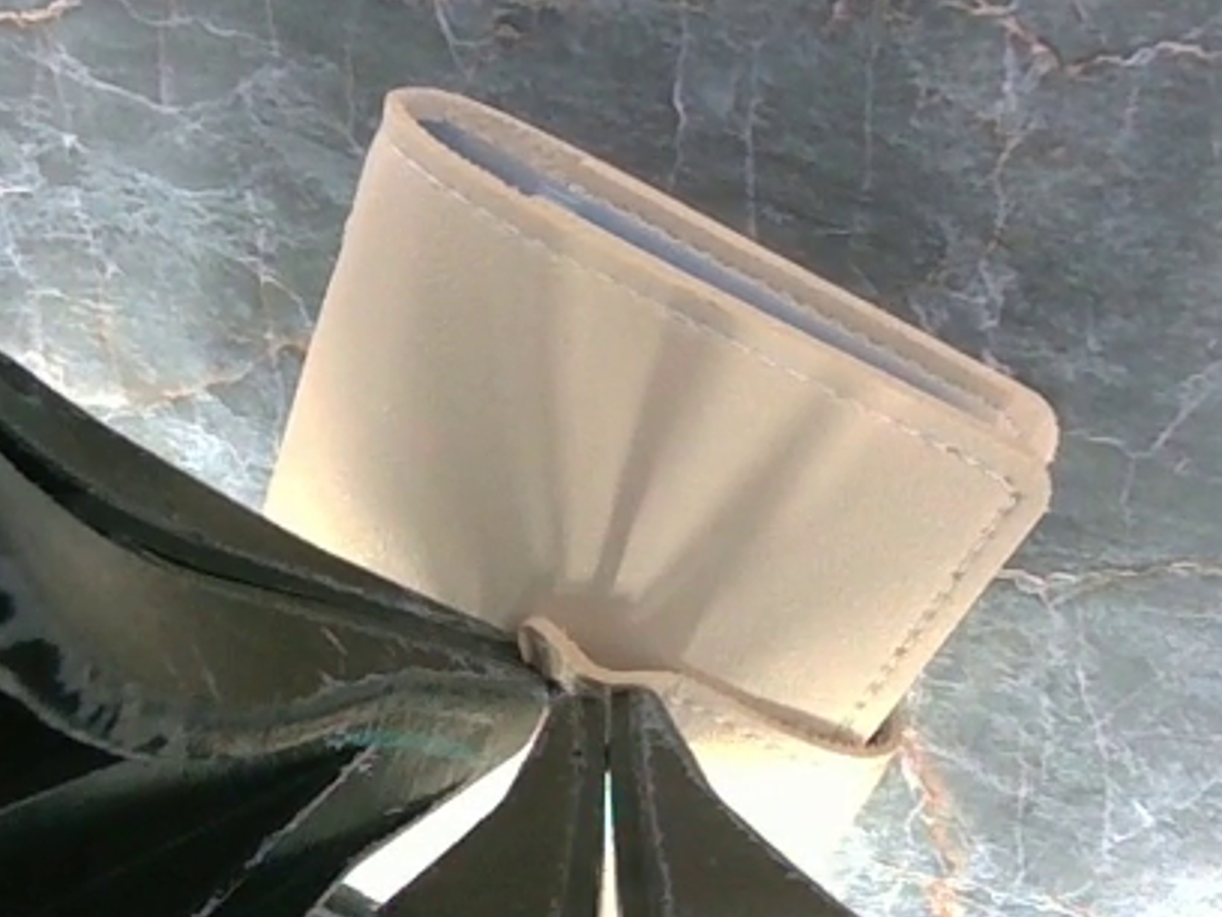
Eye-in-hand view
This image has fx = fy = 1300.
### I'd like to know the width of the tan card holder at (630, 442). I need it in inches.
I'd put it at 2.0 inches.

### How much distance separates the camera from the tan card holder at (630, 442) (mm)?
Maybe 136 millimetres.

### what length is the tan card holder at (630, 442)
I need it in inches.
I'd guess 3.0 inches.

